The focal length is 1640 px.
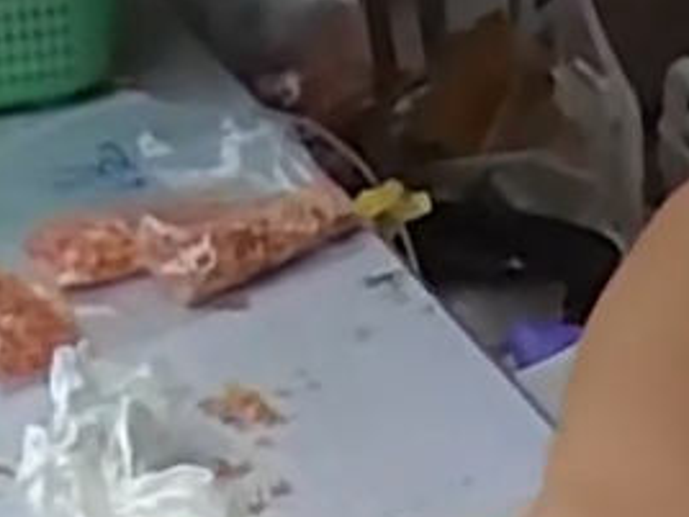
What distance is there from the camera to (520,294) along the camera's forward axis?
75.2 centimetres

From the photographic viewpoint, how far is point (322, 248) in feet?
1.850

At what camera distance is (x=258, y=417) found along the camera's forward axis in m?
0.460

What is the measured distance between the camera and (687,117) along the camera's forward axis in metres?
1.231

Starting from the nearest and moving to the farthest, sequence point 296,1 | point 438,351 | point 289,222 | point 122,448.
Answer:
point 122,448 < point 438,351 < point 289,222 < point 296,1

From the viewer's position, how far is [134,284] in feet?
1.768

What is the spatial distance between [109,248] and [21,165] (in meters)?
0.101

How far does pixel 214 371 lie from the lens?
480 millimetres

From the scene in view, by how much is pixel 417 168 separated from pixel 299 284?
0.294m

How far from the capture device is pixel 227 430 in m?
0.451

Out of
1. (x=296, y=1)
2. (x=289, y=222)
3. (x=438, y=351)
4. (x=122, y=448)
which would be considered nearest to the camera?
(x=122, y=448)

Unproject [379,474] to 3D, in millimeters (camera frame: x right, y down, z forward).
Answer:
(9, 56, 430)

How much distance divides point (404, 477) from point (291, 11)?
437 millimetres

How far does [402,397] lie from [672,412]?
183 mm

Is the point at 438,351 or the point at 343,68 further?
the point at 343,68

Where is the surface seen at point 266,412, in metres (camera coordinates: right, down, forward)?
(-0.022, 0.043, 0.462)

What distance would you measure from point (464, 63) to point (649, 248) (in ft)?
1.677

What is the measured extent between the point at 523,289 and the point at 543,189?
0.372 ft

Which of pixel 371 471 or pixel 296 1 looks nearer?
pixel 371 471

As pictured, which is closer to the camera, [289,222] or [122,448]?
[122,448]

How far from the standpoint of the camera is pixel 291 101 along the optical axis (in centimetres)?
83.6

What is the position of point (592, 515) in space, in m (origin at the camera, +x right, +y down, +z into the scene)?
(0.039, 0.041, 0.257)

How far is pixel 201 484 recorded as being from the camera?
0.376 meters
